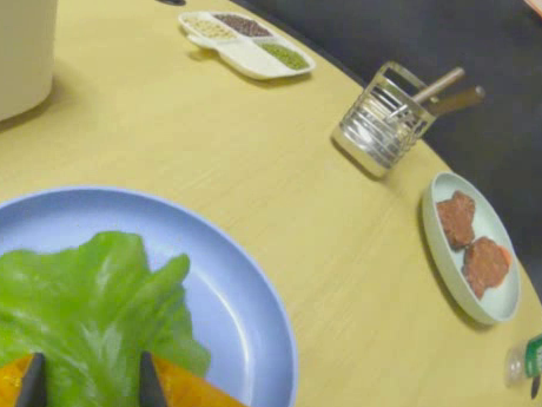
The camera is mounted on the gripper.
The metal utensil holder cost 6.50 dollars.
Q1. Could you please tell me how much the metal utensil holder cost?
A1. 6.50 dollars

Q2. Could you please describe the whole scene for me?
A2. A light wooden-looking table holds a blue plate with green leaves on it, and orange-tipped gripper fingers reach in at the bottom edge. Elsewhere on the table are a divided white dish with small beans or grains, a metal holder with utensils, and a pale oval bowl with two reddish-brown pieces that look like meat. Part of a pale container shows at the left and part of a green-and-clear item at the right.

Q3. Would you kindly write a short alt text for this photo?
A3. Robot gripper over green leaves on a blue plate, with other food and a utensil holder on a table.

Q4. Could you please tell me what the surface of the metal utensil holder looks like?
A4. It is shiny and silvery, with a series of horizontal bands or slots around its sides.

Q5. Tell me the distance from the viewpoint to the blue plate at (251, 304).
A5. 218 millimeters.

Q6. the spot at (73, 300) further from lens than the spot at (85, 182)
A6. no

